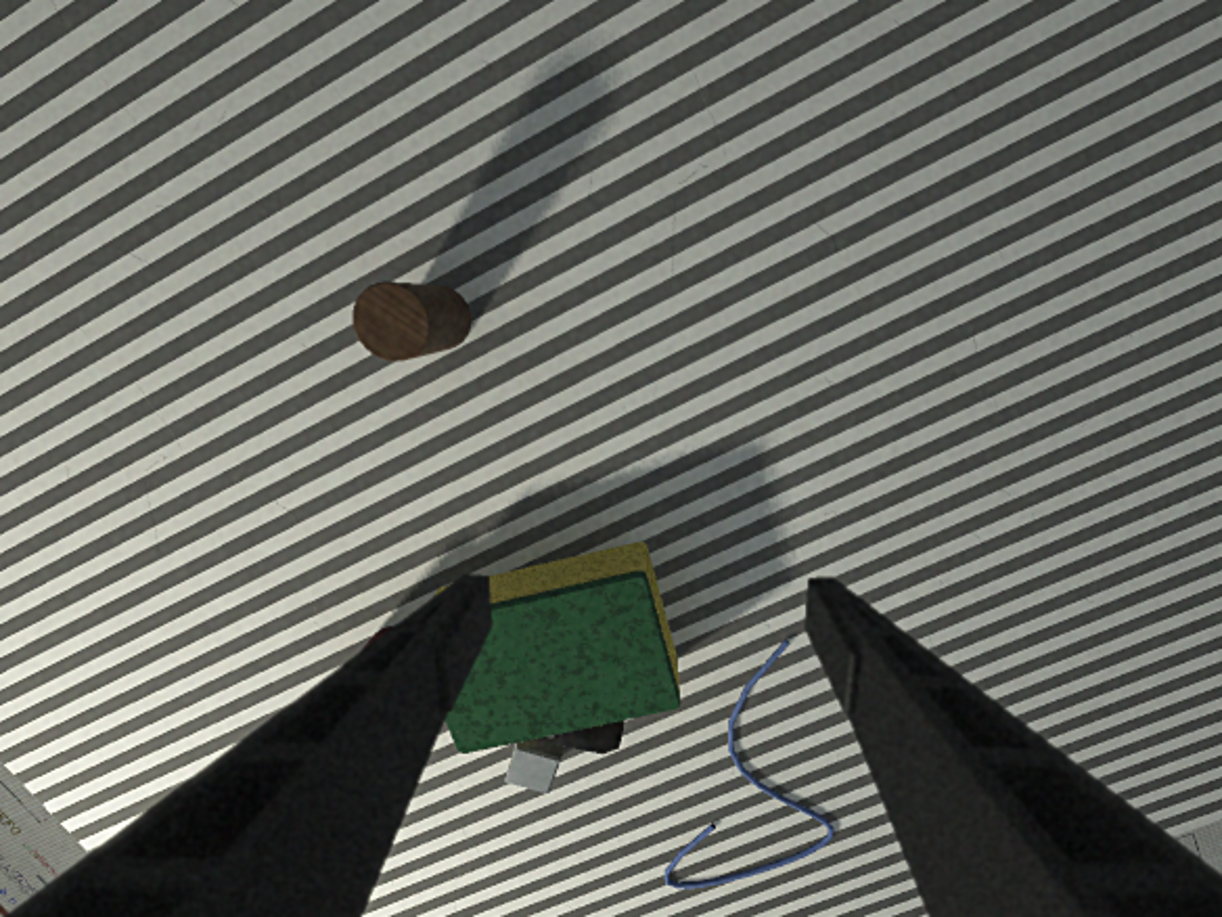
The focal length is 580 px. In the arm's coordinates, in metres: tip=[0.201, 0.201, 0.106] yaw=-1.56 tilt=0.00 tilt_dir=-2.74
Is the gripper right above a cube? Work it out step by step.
Cube: at (534, 765)
Where the gripper would land: (649, 447)
Error right in the image ≈ -0.056 m
Error up in the image ≈ -0.155 m
Image right, in the arm's axes = (cos(yaw), sin(yaw)) = (cos(-1.56), sin(-1.56)) = (0.011, -1.000)
Image up, in the arm's axes = (-sin(yaw), cos(yaw)) = (1.000, 0.011)
Move = error right × image right + error up × image up = -0.056 × (0.011, -1.000) + (-0.155) × (1.000, 0.011) = (-0.156, 0.054) m
Target = tip + move = (0.201, 0.201) + (-0.156, 0.054) = (0.045, 0.255) m
Length of the move = √((-0.156)² + 0.054²) = 0.165 m
Lined up (within 0.02 m)? 0.165 ≥ 0.02, so no
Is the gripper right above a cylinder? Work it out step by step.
Cylinder: at (411, 319)
Where the gripper would land: (649, 447)
Error right in the image ≈ -0.084 m
Error up in the image ≈ 0.059 m
Image right, in the arm's axes = (cos(yaw), sin(yaw)) = (cos(-1.56), sin(-1.56)) = (0.011, -1.000)
Image up, in the arm's axes = (-sin(yaw), cos(yaw)) = (1.000, 0.011)
Move = error right × image right + error up × image up = -0.084 × (0.011, -1.000) + 0.059 × (1.000, 0.011) = (0.058, 0.085) m
Target = tip + move = (0.201, 0.201) + (0.058, 0.085) = (0.259, 0.286) m
Length of the move = √(0.058² + 0.085²) = 0.103 m
Lined up (within 0.02 m)? 0.103 ≥ 0.02, so no
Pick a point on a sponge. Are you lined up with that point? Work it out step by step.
Sponge: at (570, 652)
Where the gripper would land: (649, 447)
Error right in the image ≈ -0.034 m
Error up in the image ≈ -0.083 m
Image right, in the arm's axes = (cos(yaw), sin(yaw)) = (cos(-1.56), sin(-1.56)) = (0.011, -1.000)
Image up, in the arm's axes = (-sin(yaw), cos(yaw)) = (1.000, 0.011)
Move = error right × image right + error up × image up = -0.034 × (0.011, -1.000) + (-0.083) × (1.000, 0.011) = (-0.083, 0.033) m
Target = tip + move = (0.201, 0.201) + (-0.083, 0.033) = (0.118, 0.234) m
Length of the move = √((-0.083)² + 0.033²) = 0.089 m
Lined up (within 0.02 m)? 0.089 ≥ 0.02, so no
